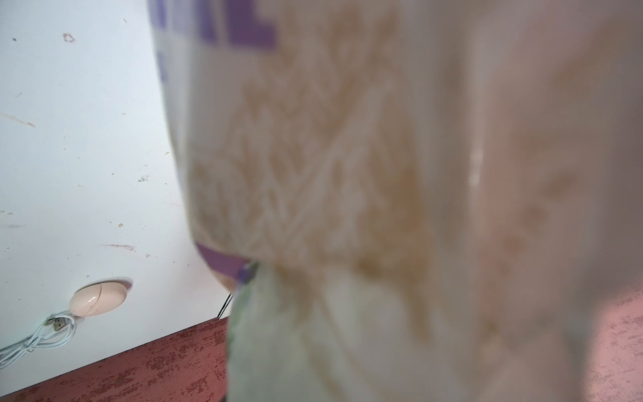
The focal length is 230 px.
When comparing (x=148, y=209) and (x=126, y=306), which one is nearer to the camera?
(x=148, y=209)

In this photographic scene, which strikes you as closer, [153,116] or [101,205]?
[153,116]

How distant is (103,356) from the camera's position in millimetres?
413

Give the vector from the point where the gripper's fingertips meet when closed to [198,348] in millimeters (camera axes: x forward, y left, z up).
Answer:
(476, 302, -305)

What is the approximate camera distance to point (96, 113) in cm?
15.3

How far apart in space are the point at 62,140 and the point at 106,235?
0.110m

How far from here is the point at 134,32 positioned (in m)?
0.134

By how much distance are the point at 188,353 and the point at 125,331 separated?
220 millimetres

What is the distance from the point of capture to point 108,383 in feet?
1.488

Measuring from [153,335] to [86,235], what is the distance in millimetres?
341

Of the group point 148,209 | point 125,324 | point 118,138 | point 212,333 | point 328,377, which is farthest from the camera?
point 212,333

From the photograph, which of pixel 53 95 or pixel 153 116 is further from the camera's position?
pixel 153 116

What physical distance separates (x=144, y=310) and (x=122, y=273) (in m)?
0.130

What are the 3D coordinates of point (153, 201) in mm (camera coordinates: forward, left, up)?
(228, 166, -4)

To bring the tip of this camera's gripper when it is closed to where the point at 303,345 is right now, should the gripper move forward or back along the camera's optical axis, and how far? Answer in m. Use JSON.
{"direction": "back", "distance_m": 0.021}

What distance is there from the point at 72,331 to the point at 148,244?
0.166 metres

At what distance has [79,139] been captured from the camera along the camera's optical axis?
15.9cm

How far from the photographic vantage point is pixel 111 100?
15.2 centimetres

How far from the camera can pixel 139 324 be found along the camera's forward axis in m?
0.392

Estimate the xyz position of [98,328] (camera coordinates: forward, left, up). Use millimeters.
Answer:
(340, 330, -184)

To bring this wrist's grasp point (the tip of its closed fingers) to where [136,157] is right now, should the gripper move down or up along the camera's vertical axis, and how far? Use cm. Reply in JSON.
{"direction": "up", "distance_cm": 8.2}

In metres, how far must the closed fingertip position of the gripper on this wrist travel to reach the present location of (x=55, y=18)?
0.195

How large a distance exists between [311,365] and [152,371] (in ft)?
2.132

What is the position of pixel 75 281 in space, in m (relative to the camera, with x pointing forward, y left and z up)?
(0.252, 0.271, -0.088)

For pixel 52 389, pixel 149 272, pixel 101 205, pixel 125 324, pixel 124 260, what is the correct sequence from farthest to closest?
1. pixel 52 389
2. pixel 125 324
3. pixel 149 272
4. pixel 124 260
5. pixel 101 205

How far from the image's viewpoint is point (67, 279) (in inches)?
9.64

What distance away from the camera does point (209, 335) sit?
0.603 meters
